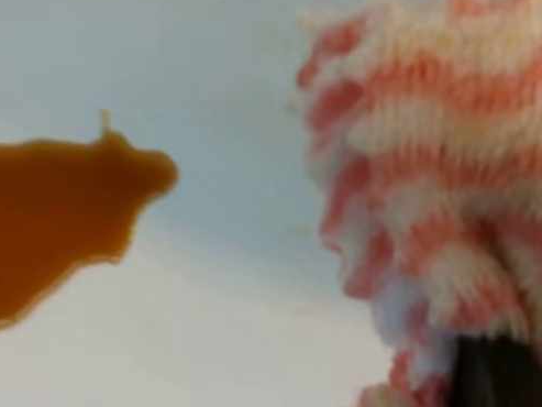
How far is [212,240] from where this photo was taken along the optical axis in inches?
8.21

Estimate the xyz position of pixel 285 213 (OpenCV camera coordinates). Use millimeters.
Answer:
(4, 3, 207)

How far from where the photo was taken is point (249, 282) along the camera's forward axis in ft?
0.69

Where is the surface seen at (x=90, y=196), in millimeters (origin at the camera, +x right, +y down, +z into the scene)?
(-56, -2, 207)

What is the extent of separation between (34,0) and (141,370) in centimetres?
11.9

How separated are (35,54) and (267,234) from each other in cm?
9.0

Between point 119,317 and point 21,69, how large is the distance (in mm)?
82

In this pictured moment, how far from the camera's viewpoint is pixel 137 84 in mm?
203

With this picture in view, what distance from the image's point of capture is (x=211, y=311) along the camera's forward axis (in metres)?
0.21

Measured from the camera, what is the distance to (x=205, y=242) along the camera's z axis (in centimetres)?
20.9

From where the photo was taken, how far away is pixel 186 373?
0.703 ft

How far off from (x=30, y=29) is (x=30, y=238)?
2.53 inches

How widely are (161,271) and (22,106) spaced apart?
66 millimetres

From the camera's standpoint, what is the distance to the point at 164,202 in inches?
8.16

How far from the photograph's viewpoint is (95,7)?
0.656 feet

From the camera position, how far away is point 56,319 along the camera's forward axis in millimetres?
213

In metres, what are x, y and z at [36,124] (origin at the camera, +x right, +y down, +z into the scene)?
(-0.072, -0.024, 0.205)
